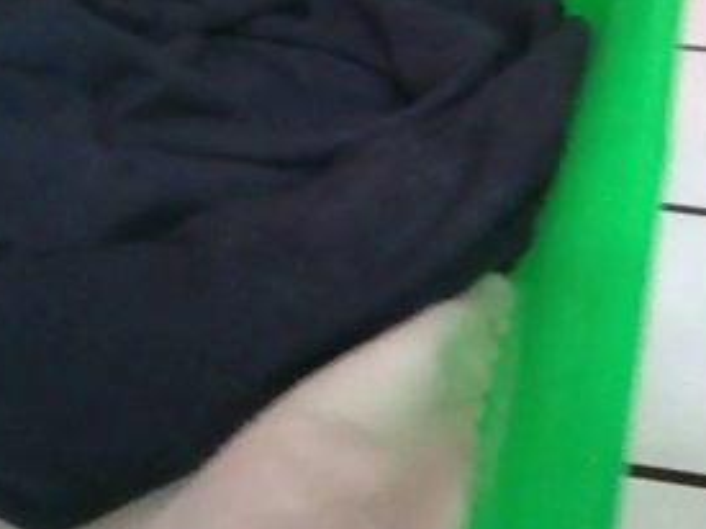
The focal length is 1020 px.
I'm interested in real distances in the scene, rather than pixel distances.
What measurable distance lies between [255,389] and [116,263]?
0.110 ft

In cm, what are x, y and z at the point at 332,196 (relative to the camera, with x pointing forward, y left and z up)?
(19.2, 0.4, 1.3)

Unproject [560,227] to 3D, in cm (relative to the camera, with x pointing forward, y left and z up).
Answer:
(18.5, -3.8, 0.7)

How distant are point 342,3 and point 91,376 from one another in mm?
144

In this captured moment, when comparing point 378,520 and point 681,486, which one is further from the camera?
point 681,486

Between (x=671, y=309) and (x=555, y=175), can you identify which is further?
(x=671, y=309)

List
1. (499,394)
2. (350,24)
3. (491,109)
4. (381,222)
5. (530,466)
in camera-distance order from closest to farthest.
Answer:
(530,466) < (499,394) < (381,222) < (491,109) < (350,24)

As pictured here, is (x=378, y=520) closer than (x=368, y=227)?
Yes

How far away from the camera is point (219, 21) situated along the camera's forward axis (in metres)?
0.260

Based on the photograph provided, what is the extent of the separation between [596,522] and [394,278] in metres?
0.067

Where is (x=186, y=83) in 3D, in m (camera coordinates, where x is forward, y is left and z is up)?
(0.213, 0.035, 0.038)

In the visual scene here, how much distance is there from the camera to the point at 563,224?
0.605 ft

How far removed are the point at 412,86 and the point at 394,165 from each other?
0.052 metres

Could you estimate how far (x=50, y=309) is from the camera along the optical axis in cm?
17.3

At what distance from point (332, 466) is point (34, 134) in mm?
88

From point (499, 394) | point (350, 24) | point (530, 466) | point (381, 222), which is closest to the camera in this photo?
point (530, 466)

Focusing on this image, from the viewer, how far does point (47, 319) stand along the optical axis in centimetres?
17.3

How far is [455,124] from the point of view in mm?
221

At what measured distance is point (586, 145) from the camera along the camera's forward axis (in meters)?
0.200

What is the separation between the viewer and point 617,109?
0.194m

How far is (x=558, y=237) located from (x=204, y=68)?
10.3 cm

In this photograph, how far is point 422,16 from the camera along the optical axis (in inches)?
10.38

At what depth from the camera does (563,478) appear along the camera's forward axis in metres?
0.129
